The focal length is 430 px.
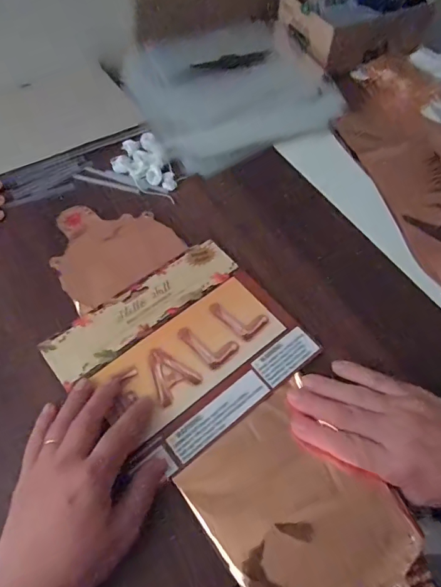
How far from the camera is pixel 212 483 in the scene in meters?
0.323

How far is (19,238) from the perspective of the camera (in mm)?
437

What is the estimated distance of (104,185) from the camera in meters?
0.484

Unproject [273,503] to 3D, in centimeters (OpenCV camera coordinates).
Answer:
(4.0, 15.7, 32.0)

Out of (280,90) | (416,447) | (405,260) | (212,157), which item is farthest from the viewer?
(280,90)

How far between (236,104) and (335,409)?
41.0cm

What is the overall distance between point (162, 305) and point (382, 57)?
48.7 cm

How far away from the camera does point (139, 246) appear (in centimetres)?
43.6

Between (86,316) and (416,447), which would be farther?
(86,316)

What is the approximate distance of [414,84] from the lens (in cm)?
58.7

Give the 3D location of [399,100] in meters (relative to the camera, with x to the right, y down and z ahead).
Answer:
(0.242, -0.261, 0.577)

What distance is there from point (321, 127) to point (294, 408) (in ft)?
1.222

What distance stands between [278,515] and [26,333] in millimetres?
261

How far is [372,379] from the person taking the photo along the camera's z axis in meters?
0.339

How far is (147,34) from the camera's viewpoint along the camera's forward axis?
56.4cm

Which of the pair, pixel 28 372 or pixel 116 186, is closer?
pixel 28 372

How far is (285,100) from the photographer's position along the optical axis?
0.562 meters

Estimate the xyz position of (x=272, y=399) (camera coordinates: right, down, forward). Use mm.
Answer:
(43, 88, 354)

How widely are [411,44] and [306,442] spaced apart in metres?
0.570

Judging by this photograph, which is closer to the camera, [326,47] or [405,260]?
[405,260]

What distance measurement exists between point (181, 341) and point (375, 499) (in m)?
0.195

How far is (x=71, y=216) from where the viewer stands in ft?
1.514

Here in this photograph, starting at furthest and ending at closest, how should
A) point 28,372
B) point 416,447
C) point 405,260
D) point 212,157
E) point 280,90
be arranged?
1. point 280,90
2. point 212,157
3. point 405,260
4. point 28,372
5. point 416,447
